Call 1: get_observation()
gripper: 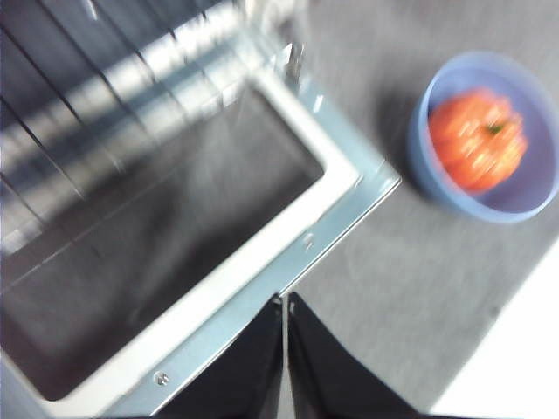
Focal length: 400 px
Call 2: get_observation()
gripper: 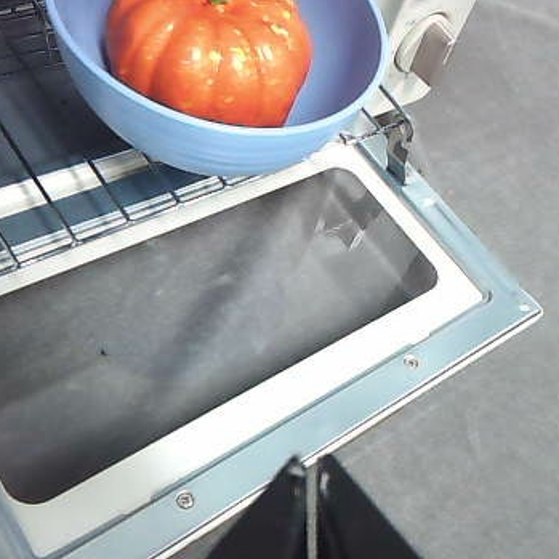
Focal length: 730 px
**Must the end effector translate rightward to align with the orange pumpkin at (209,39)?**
no

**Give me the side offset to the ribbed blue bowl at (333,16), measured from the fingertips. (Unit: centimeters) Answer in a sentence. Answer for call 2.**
Taken left-right from the claw, the ribbed blue bowl at (333,16) is located 1.0 cm right.

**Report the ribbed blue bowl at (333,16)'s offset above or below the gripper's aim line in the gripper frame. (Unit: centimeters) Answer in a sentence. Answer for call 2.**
On the wrist cam picture, the ribbed blue bowl at (333,16) is away from where the fingers aim, vertically, by 7.8 cm up.

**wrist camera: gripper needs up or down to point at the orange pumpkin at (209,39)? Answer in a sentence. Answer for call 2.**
Seen from the hand camera, aiming at the orange pumpkin at (209,39) calls for a shift up.

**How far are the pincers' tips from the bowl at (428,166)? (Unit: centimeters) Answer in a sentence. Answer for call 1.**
Measured at the fingertips, my distance to the bowl at (428,166) is 21.6 cm.

